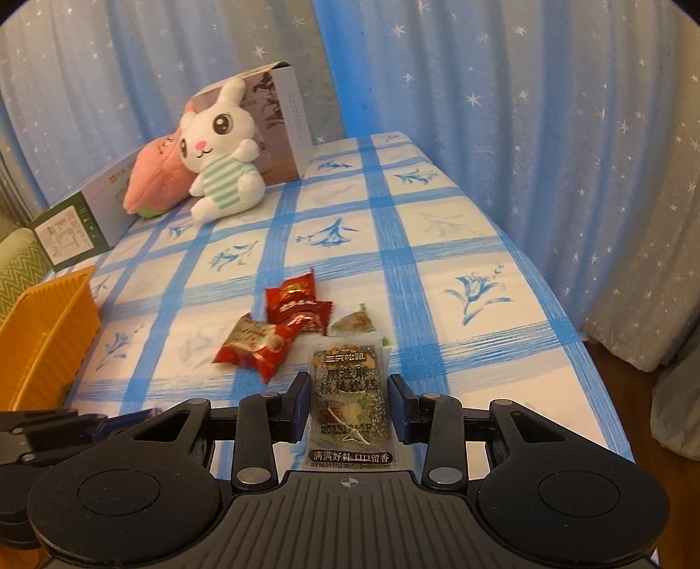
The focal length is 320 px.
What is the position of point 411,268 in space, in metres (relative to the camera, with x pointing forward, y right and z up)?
(0.276, 0.053, 0.029)

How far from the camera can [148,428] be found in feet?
0.228

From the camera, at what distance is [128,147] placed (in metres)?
0.676

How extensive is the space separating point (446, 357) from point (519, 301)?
0.079 m

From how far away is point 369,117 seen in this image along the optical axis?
60.1 cm

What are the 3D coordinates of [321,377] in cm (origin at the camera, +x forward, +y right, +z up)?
(14.2, -1.2, -3.3)

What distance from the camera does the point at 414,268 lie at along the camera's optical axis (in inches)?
10.84

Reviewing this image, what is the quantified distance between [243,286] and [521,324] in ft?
0.807

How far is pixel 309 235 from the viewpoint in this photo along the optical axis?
343mm

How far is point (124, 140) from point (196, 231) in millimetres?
584

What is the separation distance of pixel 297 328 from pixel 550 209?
671mm

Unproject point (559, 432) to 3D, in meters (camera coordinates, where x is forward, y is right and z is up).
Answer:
(0.066, 0.053, -0.033)

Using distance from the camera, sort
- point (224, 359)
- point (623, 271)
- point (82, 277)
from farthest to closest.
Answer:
point (623, 271) > point (82, 277) > point (224, 359)

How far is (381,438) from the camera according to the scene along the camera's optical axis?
0.406 feet

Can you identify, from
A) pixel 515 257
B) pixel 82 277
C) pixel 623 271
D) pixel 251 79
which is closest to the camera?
pixel 515 257

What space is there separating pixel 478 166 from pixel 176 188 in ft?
1.912

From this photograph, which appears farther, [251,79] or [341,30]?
[341,30]

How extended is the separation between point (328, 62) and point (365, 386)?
0.631 m

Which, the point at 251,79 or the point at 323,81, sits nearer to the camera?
the point at 251,79

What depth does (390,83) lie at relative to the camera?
0.539 metres

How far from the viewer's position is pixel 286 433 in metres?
0.090

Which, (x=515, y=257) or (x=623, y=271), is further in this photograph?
(x=623, y=271)

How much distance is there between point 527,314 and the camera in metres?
0.219
